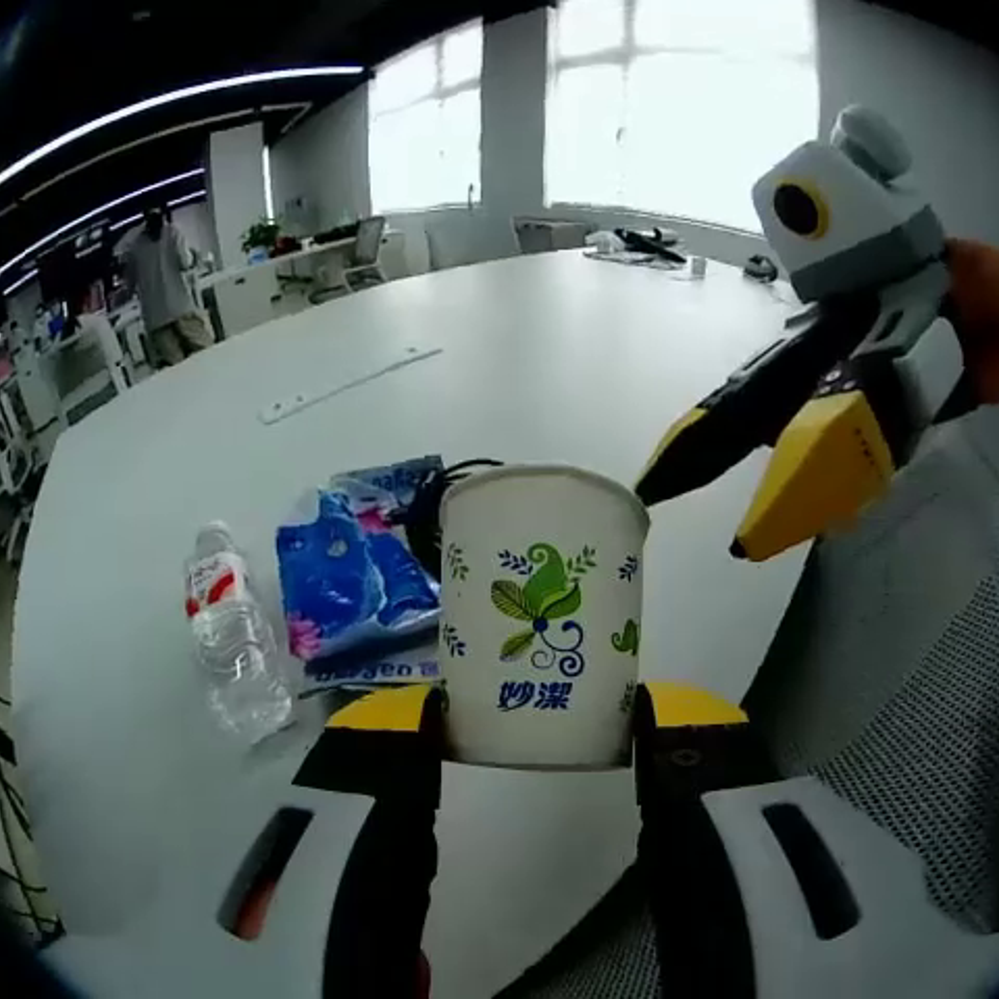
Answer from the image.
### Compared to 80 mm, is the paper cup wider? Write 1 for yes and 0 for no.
0

